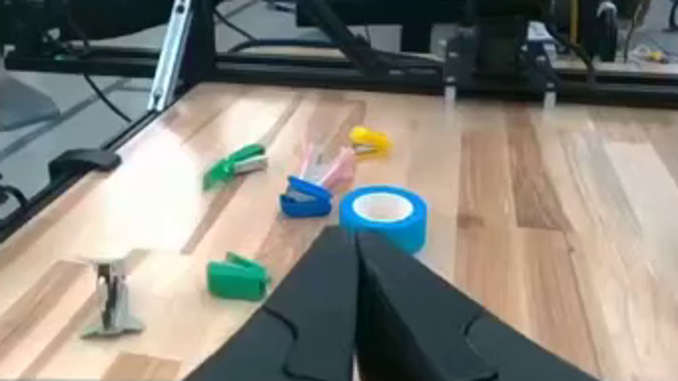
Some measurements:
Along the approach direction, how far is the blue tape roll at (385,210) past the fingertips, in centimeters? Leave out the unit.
33.2

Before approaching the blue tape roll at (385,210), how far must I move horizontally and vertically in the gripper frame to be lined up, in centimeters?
5.7 to the right, 15.6 down

